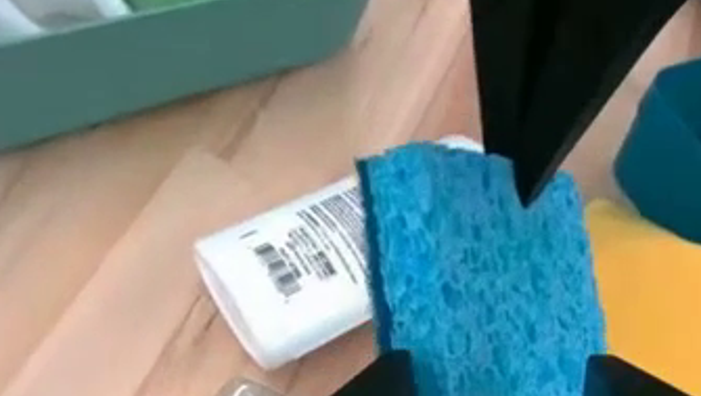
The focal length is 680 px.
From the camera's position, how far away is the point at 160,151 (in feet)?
1.161

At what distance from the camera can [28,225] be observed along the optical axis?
1.051 feet

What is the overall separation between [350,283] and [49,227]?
13.9cm

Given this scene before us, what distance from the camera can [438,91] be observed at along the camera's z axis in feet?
1.337

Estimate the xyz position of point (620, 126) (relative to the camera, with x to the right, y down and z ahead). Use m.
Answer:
(0.170, -0.045, 0.414)

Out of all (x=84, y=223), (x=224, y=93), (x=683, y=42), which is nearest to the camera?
(x=84, y=223)

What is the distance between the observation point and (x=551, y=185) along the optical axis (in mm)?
142

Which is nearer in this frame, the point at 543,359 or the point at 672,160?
the point at 543,359

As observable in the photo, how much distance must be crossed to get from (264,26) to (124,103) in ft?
0.249

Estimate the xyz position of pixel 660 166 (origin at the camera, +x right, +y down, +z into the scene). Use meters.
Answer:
(0.164, -0.017, 0.344)

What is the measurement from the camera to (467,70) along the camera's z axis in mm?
422

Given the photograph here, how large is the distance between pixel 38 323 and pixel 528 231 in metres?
0.235

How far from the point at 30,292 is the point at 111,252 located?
3.6 cm

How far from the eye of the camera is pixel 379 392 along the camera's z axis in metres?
0.086

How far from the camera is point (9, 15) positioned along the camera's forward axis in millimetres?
315

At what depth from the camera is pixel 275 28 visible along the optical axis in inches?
13.76

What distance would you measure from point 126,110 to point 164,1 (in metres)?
0.056

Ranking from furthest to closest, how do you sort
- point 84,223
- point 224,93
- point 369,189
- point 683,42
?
point 683,42
point 224,93
point 84,223
point 369,189

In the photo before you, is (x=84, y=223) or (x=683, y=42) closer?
(x=84, y=223)

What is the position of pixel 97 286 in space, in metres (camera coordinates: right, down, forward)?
(-0.108, 0.039, 0.307)

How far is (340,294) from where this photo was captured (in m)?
0.284

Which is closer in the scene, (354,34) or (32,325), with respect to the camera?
(32,325)

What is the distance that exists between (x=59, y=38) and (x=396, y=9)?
0.719ft
